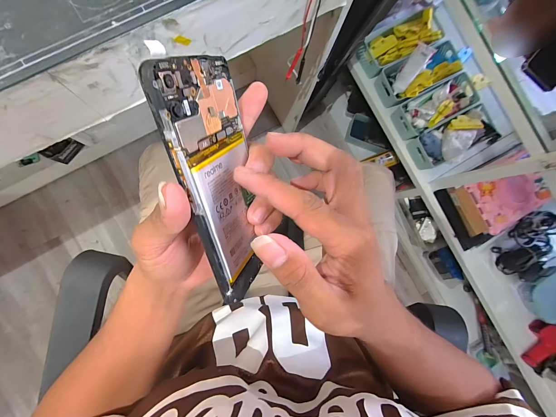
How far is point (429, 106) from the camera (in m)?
0.729
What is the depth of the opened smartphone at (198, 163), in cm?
17.8
